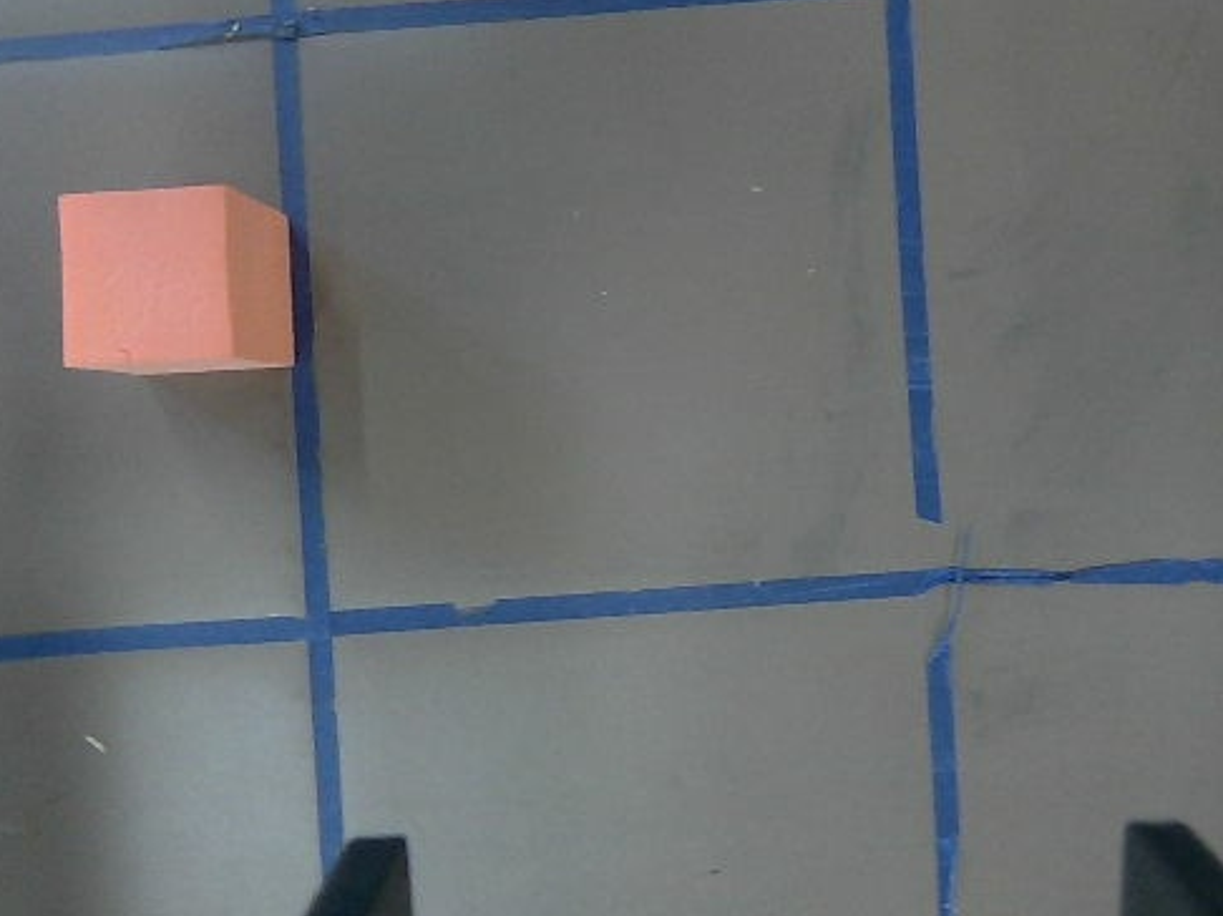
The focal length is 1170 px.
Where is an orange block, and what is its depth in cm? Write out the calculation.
Location: (177, 275)
Opposite edges: (63, 285), (289, 274)
Size in the image = √((289 − 63)² + (285 − 274)²) = 226 px
Real size ≈ 8.0 cm
Depth = focal length × real size / size in the image = 1170 × 8.0 / 226 = 41.4 cm
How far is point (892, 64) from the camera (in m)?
0.462
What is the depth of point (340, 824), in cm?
46.9
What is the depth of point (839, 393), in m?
0.464
